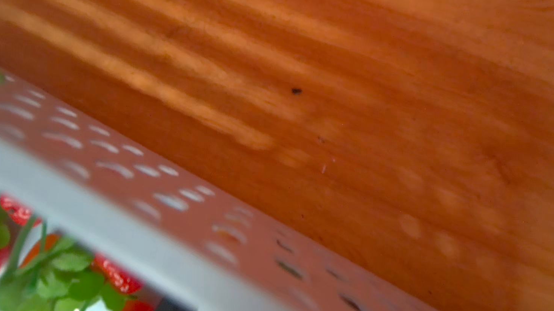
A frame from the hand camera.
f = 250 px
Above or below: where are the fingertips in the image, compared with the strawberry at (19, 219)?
Below.
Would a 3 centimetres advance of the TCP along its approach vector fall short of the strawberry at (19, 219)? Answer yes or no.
No.
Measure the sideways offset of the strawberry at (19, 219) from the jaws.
10.1 centimetres to the left.
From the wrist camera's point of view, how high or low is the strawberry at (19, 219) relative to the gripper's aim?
1.0 centimetres up.
